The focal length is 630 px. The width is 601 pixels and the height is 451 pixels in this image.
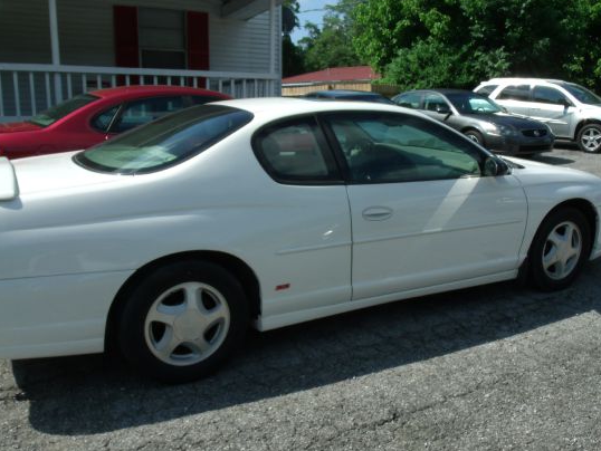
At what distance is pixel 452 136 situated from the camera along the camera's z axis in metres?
4.26

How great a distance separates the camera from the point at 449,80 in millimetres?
22081

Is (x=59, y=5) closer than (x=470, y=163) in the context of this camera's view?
No

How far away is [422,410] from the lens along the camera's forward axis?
3109 mm

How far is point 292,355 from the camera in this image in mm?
3707

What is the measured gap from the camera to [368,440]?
9.36 feet

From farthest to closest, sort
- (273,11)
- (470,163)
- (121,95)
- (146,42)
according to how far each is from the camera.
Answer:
(146,42) → (273,11) → (121,95) → (470,163)

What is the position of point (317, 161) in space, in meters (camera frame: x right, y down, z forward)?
(0.10, -0.38, 3.69)

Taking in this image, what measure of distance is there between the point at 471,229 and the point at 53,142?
449cm

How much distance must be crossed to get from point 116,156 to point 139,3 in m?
9.62

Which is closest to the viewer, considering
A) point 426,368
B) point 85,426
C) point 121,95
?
point 85,426

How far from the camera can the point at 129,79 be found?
10.0 metres

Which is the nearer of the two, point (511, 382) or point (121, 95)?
point (511, 382)

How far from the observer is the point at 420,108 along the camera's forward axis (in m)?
13.4

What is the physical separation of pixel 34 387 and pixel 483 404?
2.33 metres

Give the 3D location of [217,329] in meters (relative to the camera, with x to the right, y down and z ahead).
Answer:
(-0.45, 0.57, 3.40)

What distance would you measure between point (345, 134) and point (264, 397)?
5.46 ft

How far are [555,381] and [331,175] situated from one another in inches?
66.1

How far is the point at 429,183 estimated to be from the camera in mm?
3979

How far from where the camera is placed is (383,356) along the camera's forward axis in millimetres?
3686

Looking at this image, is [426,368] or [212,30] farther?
[212,30]

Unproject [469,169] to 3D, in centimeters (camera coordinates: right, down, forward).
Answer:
(113, -38, 421)

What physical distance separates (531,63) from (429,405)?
21.1 m
